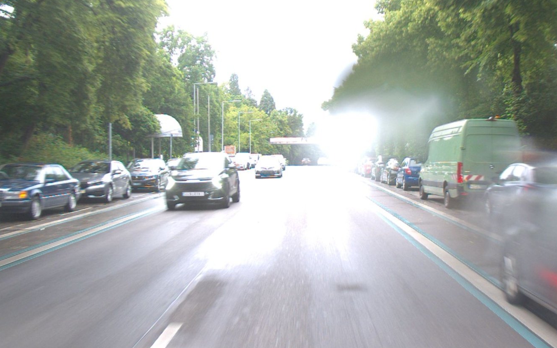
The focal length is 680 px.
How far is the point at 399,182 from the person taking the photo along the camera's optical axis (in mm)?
33901

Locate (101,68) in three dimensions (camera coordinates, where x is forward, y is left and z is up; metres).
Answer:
(30.38, 7.80, 4.45)

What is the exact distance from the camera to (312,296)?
756 centimetres

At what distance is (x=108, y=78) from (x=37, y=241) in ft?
59.3

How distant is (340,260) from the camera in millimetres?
10110

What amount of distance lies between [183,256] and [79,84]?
69.5ft

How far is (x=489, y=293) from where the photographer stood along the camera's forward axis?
25.3ft

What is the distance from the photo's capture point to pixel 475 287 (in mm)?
8046

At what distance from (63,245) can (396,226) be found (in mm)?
6993

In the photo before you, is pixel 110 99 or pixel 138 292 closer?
pixel 138 292

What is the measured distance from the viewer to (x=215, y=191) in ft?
67.2

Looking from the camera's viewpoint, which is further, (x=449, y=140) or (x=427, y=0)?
(x=449, y=140)

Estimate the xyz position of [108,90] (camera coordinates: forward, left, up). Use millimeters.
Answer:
(30748, 7564, 3542)

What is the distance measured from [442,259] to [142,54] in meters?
18.1

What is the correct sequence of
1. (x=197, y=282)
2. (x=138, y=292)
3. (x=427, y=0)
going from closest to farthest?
(x=138, y=292), (x=197, y=282), (x=427, y=0)

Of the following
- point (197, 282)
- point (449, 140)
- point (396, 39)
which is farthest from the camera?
point (396, 39)

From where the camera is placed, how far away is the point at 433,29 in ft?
105

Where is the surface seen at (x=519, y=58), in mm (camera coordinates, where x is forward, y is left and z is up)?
(24436, -8816, 4055)

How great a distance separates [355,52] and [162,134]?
1663cm

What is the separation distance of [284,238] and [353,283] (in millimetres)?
4374

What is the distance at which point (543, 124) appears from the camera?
37.4 metres

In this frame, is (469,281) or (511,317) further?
(469,281)

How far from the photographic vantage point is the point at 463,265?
9.74 metres
